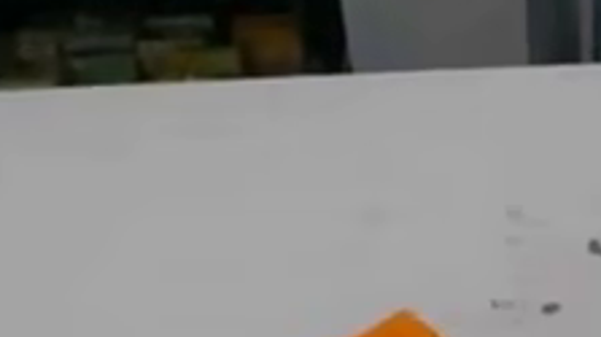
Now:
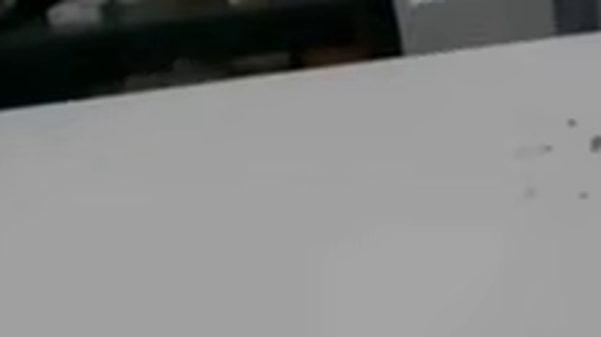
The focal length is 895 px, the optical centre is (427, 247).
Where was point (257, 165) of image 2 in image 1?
[7, 283]
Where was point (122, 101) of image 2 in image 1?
out of view
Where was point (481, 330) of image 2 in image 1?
out of view
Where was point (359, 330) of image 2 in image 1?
out of view
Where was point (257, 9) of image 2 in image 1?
out of view
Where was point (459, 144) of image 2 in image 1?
[386, 280]
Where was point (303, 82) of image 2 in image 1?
[135, 110]
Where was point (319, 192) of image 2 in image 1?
out of view
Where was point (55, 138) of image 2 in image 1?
out of view
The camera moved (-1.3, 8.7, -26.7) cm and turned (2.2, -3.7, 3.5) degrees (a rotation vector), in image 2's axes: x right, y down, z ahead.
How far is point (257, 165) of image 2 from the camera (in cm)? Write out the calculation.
In image 1: (7, 283)
Lens distortion: small
Corrected for the turn = (7, 283) rotated by (-2.2, 3.7, -3.5) degrees = (78, 339)
Disparity in x = 78 - 257 = -179 px
Pixels from centre = 78 - 427 = -349 px
Depth = (focal length * move right - pixels from centre * move ahead) / disparity = (895 * (-1.3) - (-349) * (-26.7)) / (-179) = (-1163.5 - 9318.3) / (-179) = -10481.8 / (-179) = 58.6 cm
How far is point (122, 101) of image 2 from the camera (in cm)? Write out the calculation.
In image 1: out of view, so can't triangulate
Depth by eye ≈ 71.2 cm
